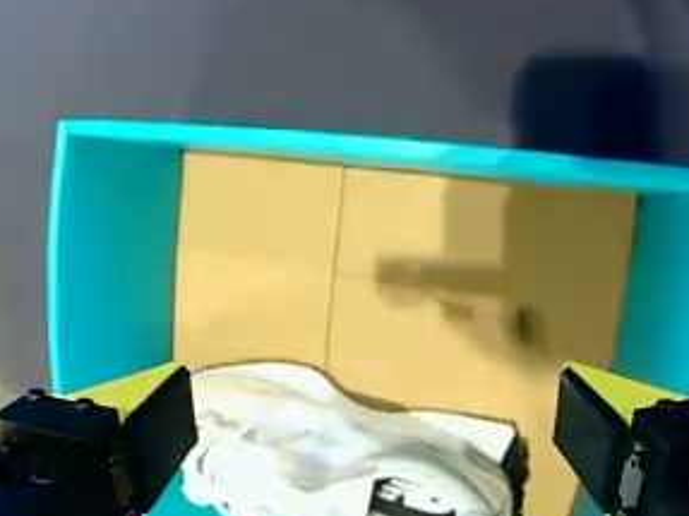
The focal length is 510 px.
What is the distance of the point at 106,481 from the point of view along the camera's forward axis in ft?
0.250

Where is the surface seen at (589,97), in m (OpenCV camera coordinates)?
(0.168, -0.106, 0.306)

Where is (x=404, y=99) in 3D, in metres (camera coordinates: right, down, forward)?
(0.043, -0.113, 0.349)

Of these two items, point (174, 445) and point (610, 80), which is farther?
point (610, 80)

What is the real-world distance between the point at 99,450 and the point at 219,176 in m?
0.347

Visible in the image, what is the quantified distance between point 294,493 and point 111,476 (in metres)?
0.235

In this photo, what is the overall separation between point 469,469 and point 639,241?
0.181 meters

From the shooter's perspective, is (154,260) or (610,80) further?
(154,260)

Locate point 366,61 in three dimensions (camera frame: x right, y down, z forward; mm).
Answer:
(15, -145, 355)

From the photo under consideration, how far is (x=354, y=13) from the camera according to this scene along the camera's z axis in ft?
1.162

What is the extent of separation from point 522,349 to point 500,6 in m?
0.246

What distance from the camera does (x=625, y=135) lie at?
301 millimetres

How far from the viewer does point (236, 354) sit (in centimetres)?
41.5

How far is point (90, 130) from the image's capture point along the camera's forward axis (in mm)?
278

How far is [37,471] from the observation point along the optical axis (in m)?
0.065

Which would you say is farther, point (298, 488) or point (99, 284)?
point (99, 284)

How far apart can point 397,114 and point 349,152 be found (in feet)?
0.468

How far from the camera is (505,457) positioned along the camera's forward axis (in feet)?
1.149

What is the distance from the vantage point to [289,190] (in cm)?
38.4

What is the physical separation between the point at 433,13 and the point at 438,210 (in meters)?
0.145

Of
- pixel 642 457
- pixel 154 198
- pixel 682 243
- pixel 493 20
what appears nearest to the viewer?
pixel 642 457

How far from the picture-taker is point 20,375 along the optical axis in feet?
1.773

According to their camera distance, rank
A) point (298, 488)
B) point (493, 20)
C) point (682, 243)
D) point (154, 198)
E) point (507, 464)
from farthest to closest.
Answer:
point (154, 198) → point (507, 464) → point (493, 20) → point (298, 488) → point (682, 243)
